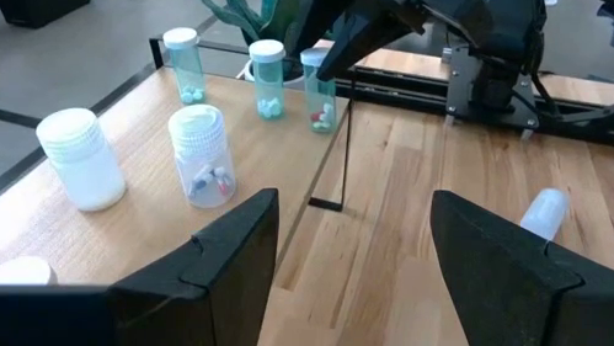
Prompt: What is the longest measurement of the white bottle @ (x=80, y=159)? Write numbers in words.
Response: seven centimetres

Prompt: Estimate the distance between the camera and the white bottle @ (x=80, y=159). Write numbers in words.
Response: twenty-four centimetres

